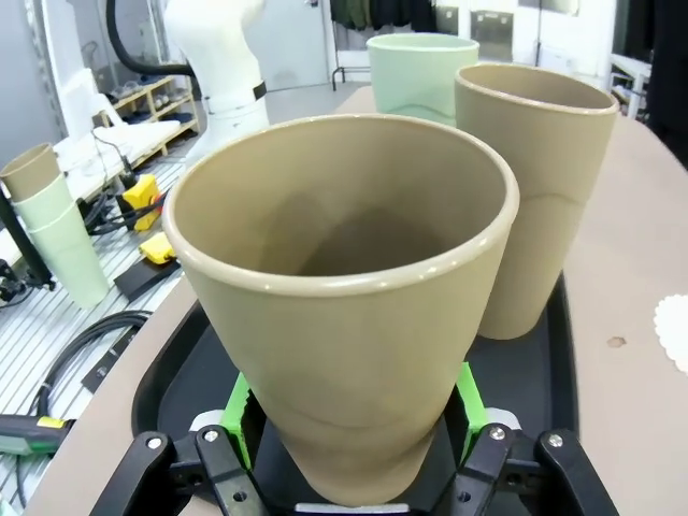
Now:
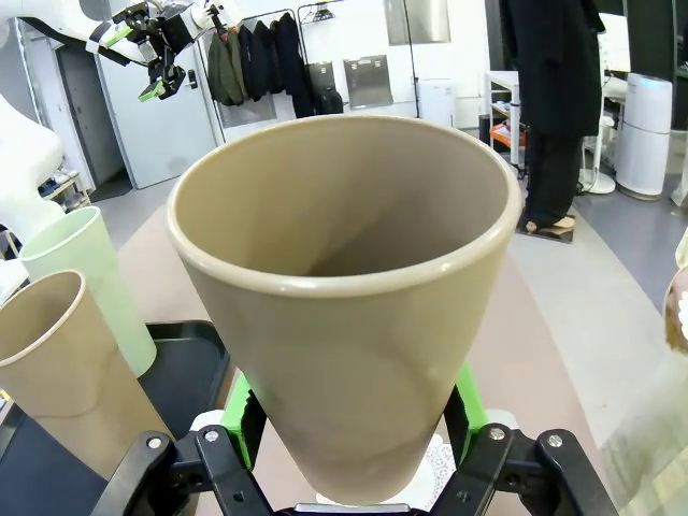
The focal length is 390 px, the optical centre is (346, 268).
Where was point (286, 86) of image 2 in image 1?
[412, 21]
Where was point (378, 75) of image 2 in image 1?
[502, 33]
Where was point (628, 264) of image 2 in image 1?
out of view
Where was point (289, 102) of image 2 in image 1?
hidden
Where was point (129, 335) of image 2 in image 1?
hidden
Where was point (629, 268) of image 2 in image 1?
out of view
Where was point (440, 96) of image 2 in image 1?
[560, 65]
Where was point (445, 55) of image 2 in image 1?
[571, 26]
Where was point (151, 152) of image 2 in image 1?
[259, 61]
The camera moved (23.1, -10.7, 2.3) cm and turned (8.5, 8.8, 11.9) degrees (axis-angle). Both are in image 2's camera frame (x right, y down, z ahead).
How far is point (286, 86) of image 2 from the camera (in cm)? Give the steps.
In image 1: (412, 21)
Lens distortion: too large to triangulate
Depth ≈ 335.5 cm
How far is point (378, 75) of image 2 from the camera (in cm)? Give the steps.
In image 1: (502, 33)
Lens distortion: too large to triangulate
Depth ≈ 346.3 cm
